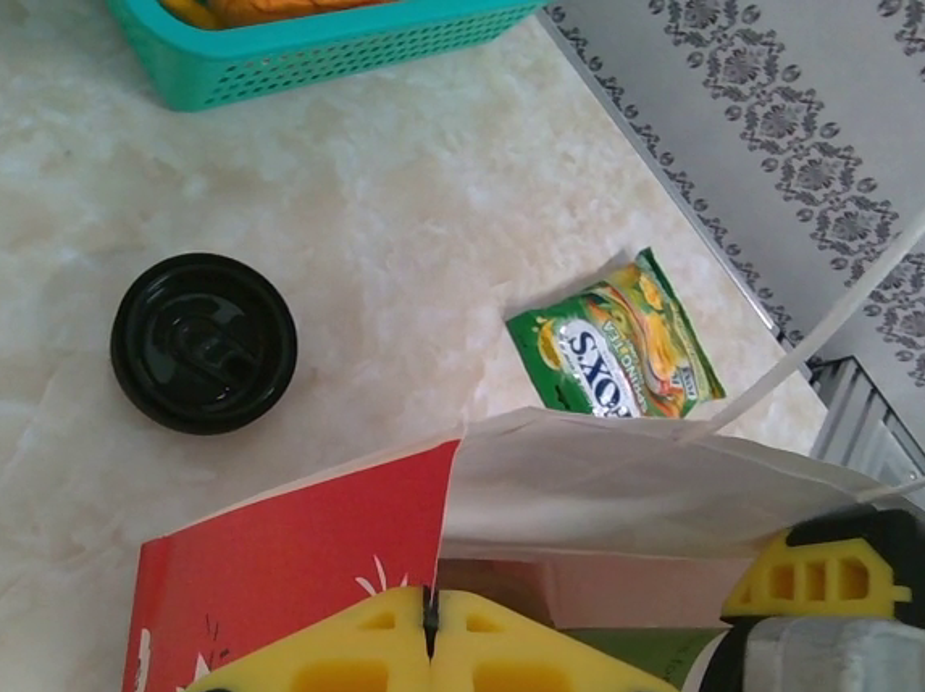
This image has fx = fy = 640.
> Is the lid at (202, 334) too wide to fit between the fingers when they open to 8 inches? (Y/N)
N
> Which way does the teal basket at (334, 36) have to go in the picture to reach the green packet? Up or down?
down
> In the image, is the lid down or up with respect to the teal basket at (334, 36)?
down
> The teal basket at (334, 36) stays where it is. Does the green packet need to be moved left or right to reach it?
left
> The lid stays put; if you carried the green packet there, would you move it right or left across the image?
left
